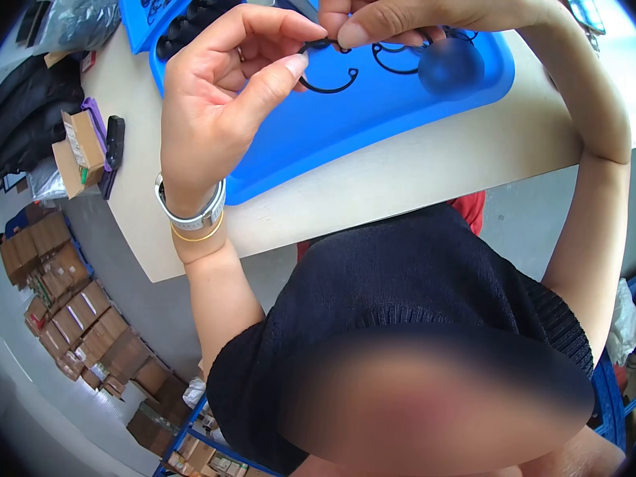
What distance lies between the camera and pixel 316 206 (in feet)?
0.980

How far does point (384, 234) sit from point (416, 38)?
7.90 inches

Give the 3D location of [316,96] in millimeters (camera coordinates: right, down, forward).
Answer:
(-3, -138, 209)

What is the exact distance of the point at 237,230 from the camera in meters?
0.359

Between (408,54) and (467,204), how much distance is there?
0.297 meters

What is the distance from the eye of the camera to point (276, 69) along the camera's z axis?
3.89 inches

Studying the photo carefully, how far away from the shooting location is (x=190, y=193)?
0.135 meters

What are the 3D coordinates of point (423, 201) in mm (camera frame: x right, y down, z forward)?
(119, -41, 255)

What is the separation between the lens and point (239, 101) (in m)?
0.099

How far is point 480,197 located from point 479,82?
273 mm

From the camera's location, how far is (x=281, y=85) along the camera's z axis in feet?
0.328

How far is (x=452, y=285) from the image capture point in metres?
0.183

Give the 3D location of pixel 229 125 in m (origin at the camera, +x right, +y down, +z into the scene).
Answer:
(-0.043, -0.053, 0.102)

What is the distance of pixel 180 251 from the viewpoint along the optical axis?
0.282 metres

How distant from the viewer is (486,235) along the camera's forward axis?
925 millimetres

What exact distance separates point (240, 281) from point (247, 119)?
232 millimetres
